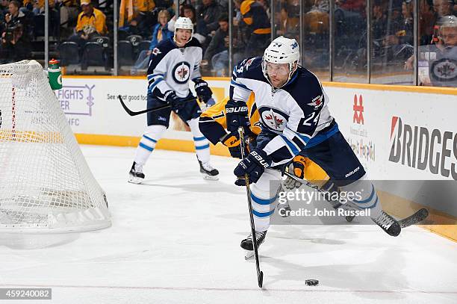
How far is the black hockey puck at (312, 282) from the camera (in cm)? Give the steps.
Edge pixels: (304, 282), (319, 282)
True size ≈ 5.6 cm
Size in the image = 319 − 304 = 15 px
Focal length ≈ 1630 px
Depth = focal length × true size ÷ size in the image = 1630 × 5.6 ÷ 15 = 608.5 cm
